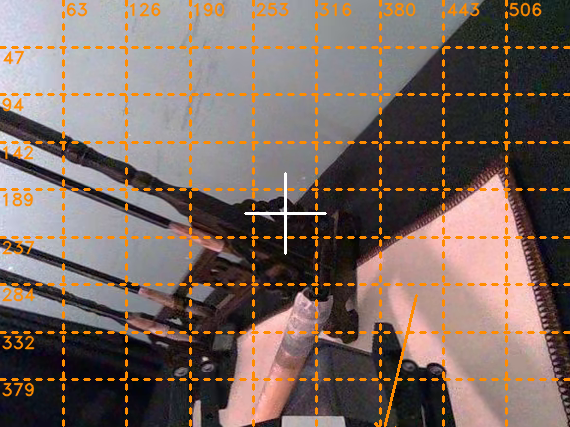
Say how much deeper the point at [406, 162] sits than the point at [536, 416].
14.9cm
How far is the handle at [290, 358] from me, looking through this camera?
17.0cm
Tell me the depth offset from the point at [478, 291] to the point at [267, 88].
18.6cm
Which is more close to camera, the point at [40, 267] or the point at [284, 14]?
the point at [284, 14]
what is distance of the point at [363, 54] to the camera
32.6cm
